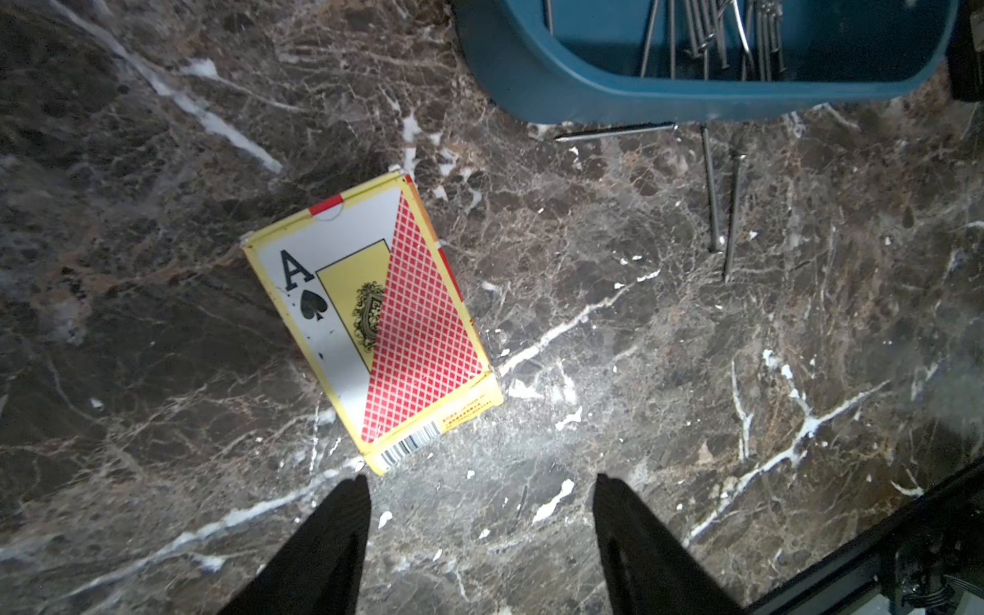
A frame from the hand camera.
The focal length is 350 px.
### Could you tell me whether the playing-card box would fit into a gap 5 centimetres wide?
No

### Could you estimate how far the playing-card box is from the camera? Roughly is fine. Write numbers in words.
Fourteen centimetres

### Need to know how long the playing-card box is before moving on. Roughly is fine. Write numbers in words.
Ten centimetres

